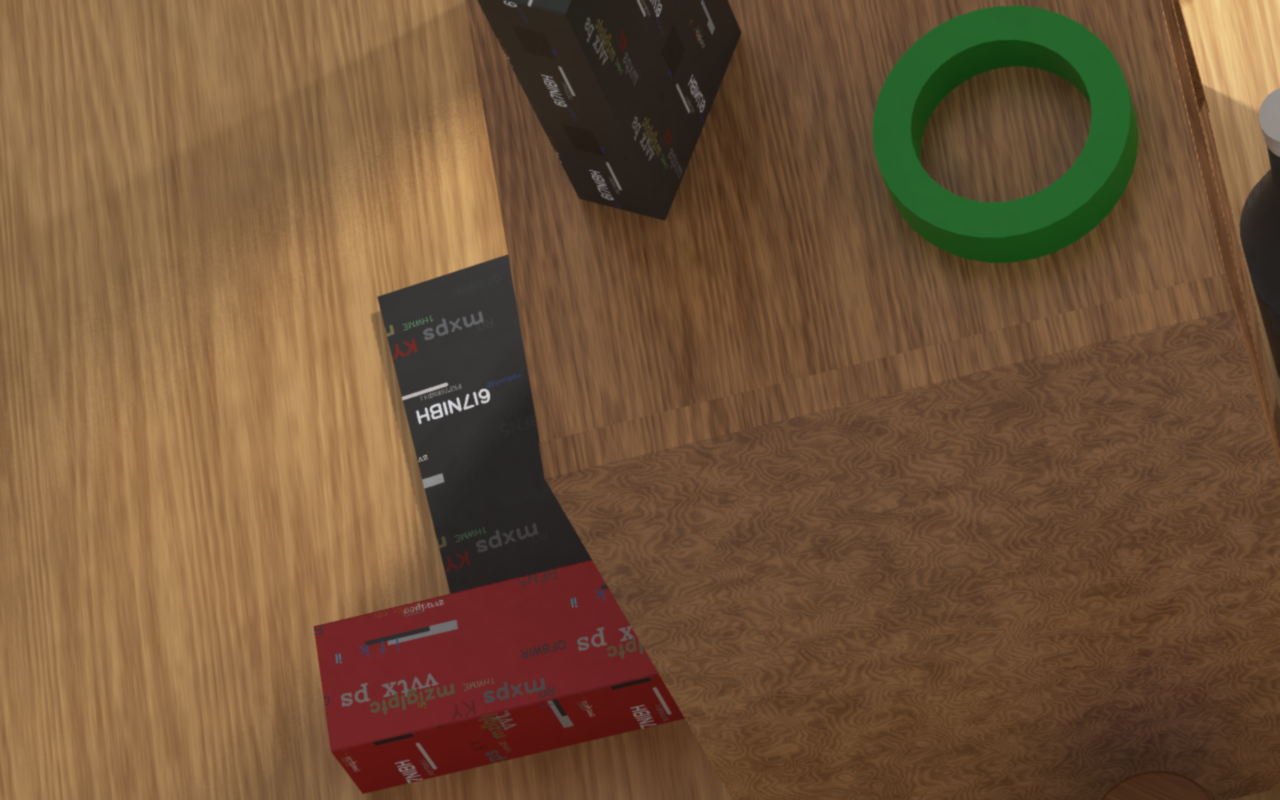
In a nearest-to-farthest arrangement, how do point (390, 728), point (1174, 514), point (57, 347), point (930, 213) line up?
point (930, 213)
point (1174, 514)
point (390, 728)
point (57, 347)

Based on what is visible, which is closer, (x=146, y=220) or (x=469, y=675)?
(x=469, y=675)

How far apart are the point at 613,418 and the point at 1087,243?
0.210m

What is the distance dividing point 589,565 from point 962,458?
487 millimetres

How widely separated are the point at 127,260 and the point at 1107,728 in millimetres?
669

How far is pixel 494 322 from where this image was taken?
9.556 ft

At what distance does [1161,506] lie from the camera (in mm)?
2403

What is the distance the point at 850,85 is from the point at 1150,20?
0.425ft

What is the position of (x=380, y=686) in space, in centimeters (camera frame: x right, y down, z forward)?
(-13.2, 14.5, 278.1)

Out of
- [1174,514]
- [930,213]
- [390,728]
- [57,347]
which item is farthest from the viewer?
[57,347]

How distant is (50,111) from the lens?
3043mm

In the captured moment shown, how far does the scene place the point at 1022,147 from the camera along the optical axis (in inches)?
90.44

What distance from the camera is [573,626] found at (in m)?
2.771

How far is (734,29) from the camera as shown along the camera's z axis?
2.340 meters

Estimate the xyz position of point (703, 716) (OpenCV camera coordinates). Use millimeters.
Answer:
(29, 146, 2527)

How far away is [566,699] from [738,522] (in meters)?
0.430

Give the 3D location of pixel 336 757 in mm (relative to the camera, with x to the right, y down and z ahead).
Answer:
(-154, 181, 2780)

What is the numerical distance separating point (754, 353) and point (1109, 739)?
0.427m

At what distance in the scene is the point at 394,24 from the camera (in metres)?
3.017

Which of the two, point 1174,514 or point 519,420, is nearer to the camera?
point 1174,514

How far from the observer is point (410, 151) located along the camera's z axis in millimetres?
2981

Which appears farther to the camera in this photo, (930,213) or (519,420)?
(519,420)

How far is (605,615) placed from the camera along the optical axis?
2.770 meters
